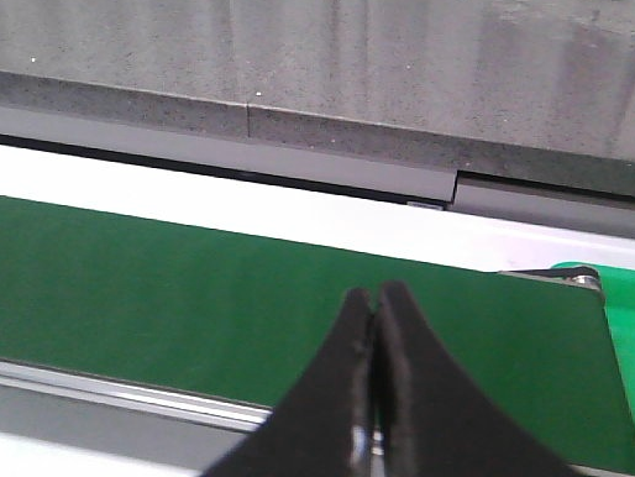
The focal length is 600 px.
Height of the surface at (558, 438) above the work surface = 6.8 cm
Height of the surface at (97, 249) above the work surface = 6.8 cm
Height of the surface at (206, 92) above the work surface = 9.2 cm
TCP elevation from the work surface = 28.1 cm
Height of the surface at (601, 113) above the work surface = 8.8 cm
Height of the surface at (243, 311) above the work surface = 6.7 cm
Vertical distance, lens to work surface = 37.0 cm
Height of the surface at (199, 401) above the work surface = 6.3 cm
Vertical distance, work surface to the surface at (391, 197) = 0.0 cm
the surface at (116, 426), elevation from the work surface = 0.0 cm
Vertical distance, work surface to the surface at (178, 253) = 6.8 cm
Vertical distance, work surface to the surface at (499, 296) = 6.8 cm
